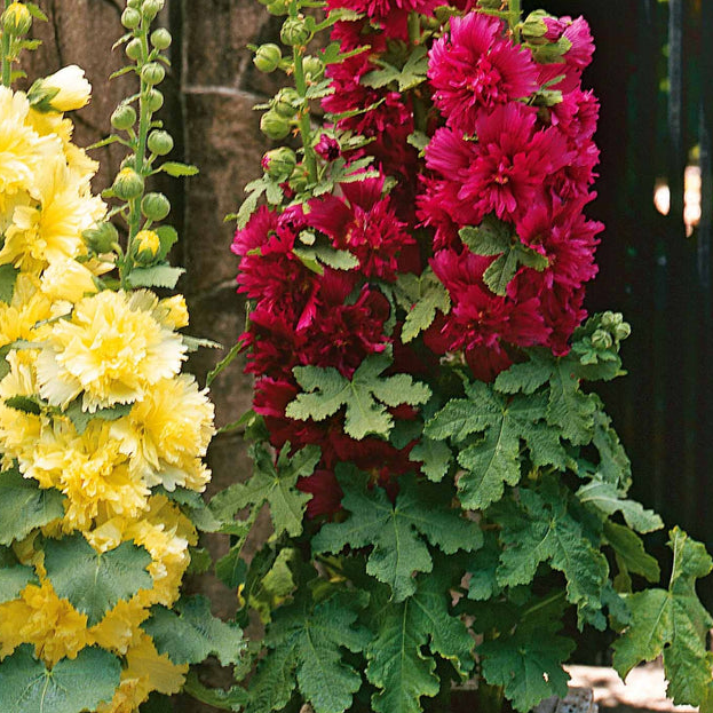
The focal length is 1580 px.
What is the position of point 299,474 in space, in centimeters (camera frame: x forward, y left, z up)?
(225, 8, -17)

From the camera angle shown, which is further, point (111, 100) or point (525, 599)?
point (111, 100)

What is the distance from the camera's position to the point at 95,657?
72.4 inches

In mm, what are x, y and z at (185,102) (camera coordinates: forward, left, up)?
(3293, 357, 533)

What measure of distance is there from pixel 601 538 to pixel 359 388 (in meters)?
0.42

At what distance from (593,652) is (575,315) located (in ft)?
4.76

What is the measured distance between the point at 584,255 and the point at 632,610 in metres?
0.52

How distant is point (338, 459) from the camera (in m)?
2.28

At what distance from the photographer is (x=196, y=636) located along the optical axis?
1.92m

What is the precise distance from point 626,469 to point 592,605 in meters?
0.30

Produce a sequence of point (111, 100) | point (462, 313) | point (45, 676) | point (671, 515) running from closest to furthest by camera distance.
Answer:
point (45, 676) → point (462, 313) → point (111, 100) → point (671, 515)

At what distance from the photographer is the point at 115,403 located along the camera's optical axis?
1804mm

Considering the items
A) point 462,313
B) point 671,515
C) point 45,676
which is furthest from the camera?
point 671,515

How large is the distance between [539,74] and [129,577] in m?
0.93

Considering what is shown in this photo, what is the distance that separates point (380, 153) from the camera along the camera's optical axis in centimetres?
230

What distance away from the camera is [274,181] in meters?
2.26

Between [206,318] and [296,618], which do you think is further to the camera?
[206,318]

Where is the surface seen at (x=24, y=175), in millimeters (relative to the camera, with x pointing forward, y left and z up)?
(1864, 396, 216)

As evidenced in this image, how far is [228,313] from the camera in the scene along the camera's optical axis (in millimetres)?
3271

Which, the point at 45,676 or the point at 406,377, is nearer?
the point at 45,676

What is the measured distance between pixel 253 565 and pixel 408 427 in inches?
12.5

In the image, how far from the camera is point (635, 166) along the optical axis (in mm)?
3400

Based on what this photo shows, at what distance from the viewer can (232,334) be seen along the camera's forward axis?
327 centimetres
